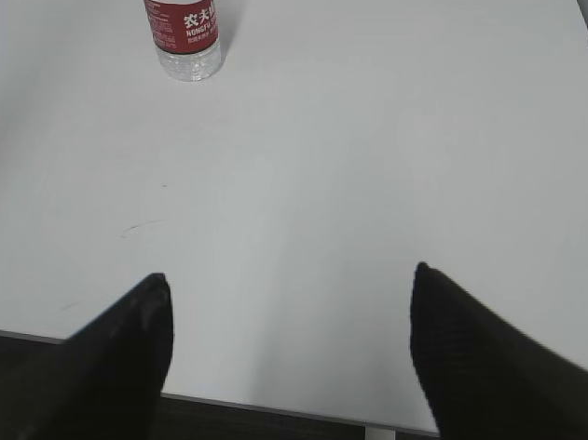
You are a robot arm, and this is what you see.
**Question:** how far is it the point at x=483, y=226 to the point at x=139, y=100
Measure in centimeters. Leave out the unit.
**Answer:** 34.0

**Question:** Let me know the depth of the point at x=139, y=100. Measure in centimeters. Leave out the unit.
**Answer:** 44.9

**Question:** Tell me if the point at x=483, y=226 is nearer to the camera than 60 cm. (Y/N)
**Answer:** Y.

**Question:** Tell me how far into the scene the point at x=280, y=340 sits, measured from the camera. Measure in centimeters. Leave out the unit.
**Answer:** 32.6

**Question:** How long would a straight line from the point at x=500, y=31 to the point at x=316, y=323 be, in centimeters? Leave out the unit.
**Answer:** 42.3

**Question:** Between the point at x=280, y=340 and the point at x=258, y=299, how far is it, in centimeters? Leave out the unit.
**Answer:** 3.5

